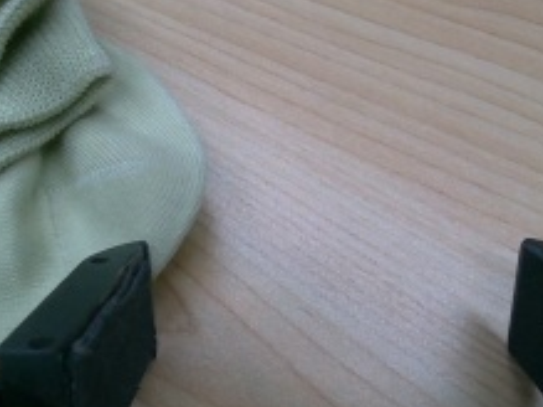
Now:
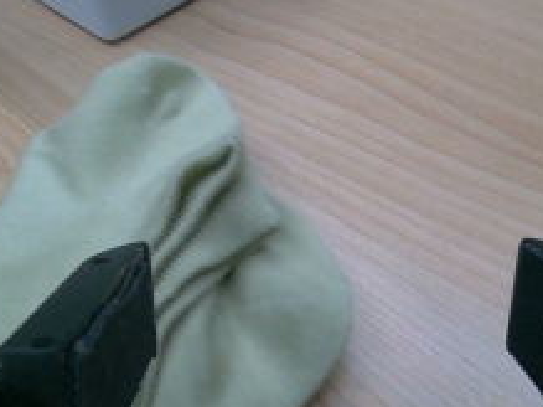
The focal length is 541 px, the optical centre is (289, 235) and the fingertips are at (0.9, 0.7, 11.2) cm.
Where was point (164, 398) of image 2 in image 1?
out of view
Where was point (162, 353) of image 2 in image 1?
out of view
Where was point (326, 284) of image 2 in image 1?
[172, 145]
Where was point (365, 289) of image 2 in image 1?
[237, 161]
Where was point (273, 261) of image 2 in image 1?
[109, 123]
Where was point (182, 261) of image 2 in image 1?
out of view
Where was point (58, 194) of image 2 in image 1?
out of view
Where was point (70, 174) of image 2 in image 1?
out of view
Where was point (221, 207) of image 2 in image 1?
[29, 49]
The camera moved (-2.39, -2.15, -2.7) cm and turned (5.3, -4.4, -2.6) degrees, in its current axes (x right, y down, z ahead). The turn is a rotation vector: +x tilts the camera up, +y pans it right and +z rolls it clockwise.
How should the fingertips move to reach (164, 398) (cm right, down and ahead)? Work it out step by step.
Match in image 1: out of view, so can't triangulate
Depth by eye ≈ 12.6 cm
Right of the camera = (x - centre x) × depth / focal length = (164 - 289) × 12.6 / 541 = -2.9 cm
Down from the camera = (y - centre y) × depth / focal length = (398 - 235) × 12.6 / 541 = 3.8 cm
From the fingertips = (right, down, depth) - fingertips = (-2.9, 3.8, 12.6) - (0.9, 0.7, 11.2) = (-3.8, 3.1, 1.4) cm
Would closing now pinch that exact spot? no
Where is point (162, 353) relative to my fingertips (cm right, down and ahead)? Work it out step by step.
Match in image 1: out of view, so can't triangulate
Depth by eye ≈ 12.9 cm
Right of the camera = (x - centre x) × depth / focal length = (162 - 289) × 12.9 / 541 = -3.0 cm
Down from the camera = (y - centre y) × depth / focal length = (353 - 235) × 12.9 / 541 = 2.8 cm
From the fingertips = (right, down, depth) - fingertips = (-3.0, 2.8, 12.9) - (0.9, 0.7, 11.2) = (-3.9, 2.1, 1.7) cm
Would closing now pinch that exact spot? no
